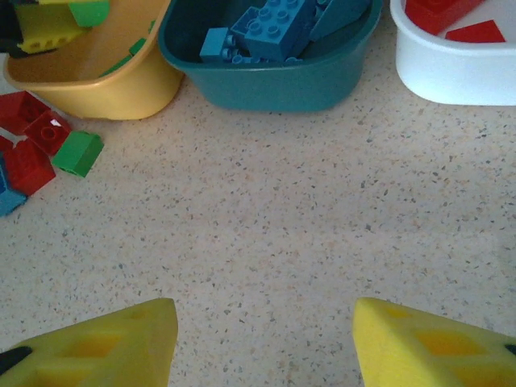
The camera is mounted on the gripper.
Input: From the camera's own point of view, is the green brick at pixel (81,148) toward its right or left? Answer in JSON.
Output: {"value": "left"}
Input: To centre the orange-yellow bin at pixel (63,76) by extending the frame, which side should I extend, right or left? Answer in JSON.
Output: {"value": "left"}
